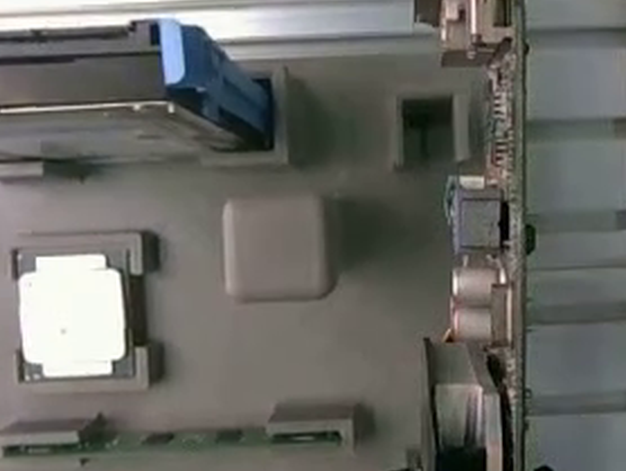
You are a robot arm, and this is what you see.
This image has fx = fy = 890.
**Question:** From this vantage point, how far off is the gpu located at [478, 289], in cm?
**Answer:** approximately 14.9 cm

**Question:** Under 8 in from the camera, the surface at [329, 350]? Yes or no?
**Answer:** no

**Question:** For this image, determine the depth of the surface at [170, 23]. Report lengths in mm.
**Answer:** approximately 224 mm

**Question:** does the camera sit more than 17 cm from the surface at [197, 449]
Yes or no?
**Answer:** yes

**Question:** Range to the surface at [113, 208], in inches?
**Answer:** approximately 15.3 in

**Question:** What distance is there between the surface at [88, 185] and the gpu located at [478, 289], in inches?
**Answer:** approximately 10.6 in

